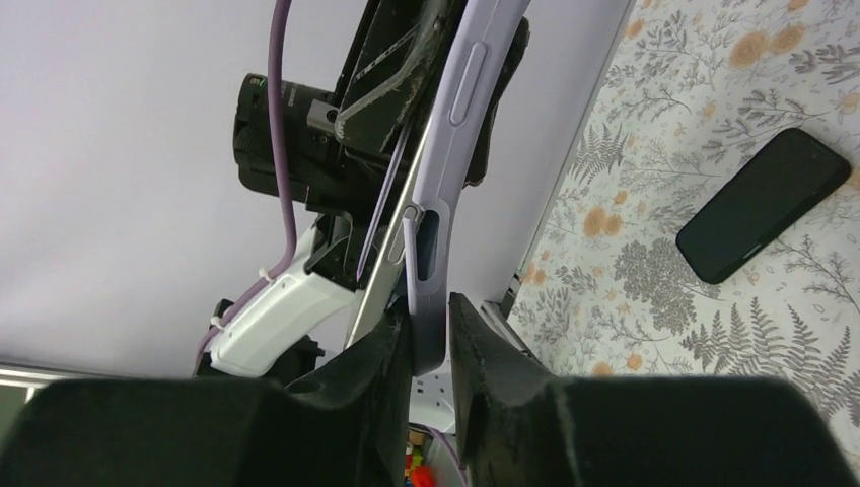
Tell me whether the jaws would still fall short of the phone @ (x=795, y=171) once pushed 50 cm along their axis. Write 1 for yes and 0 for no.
0
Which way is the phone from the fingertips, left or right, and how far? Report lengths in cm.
31.6 cm to the right.
